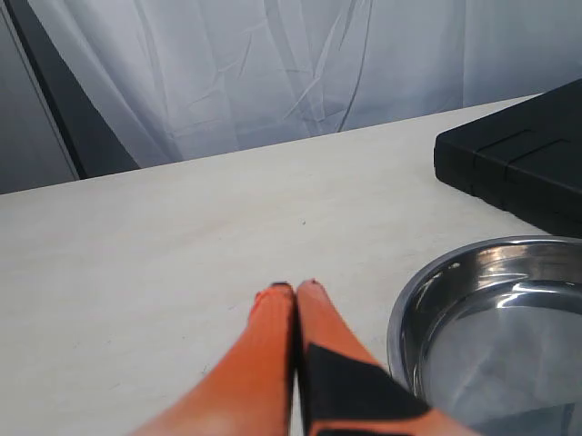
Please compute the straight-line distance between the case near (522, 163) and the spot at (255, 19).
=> About 47.0 cm.
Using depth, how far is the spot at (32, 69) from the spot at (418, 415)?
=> Estimated: 84.3 cm.
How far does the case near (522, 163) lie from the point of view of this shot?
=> I'd say 45.1 cm.
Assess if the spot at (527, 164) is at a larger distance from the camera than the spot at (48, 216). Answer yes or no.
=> No.
